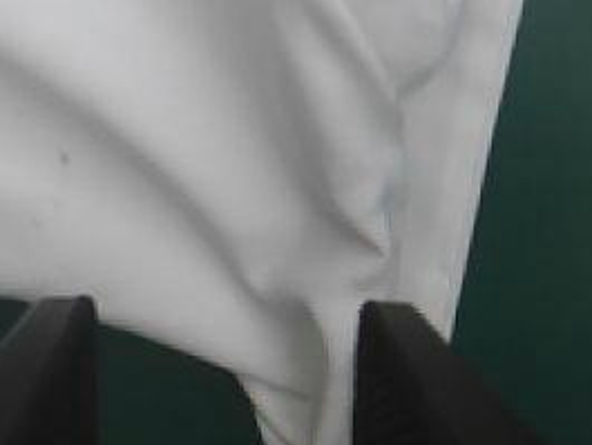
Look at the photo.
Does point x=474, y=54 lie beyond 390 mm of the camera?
No
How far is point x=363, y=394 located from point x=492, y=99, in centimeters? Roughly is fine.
About 13 cm
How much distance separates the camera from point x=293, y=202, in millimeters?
About 215 mm
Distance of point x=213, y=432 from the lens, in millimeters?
About 260 mm
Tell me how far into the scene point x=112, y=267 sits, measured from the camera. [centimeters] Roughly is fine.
About 23 cm
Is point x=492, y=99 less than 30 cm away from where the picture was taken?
Yes
